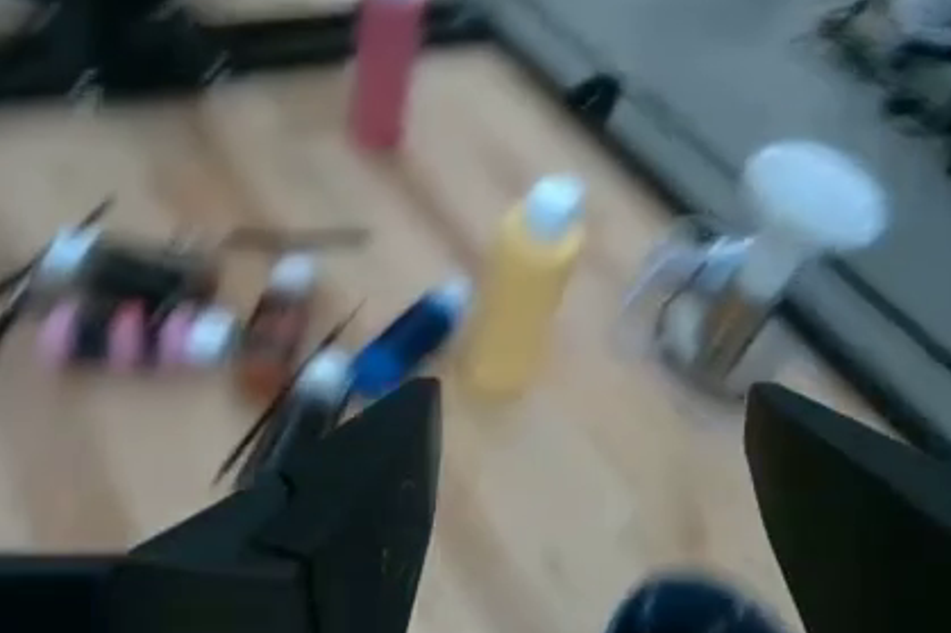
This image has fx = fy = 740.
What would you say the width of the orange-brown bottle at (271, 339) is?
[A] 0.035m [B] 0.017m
A
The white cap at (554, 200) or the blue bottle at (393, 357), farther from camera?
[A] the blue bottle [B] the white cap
A
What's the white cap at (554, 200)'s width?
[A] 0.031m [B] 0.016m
A
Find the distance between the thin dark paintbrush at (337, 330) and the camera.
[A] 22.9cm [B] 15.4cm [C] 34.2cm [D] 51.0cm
D
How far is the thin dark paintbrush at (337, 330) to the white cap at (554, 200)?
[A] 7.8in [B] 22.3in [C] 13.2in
A
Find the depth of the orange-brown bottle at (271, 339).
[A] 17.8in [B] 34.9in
A
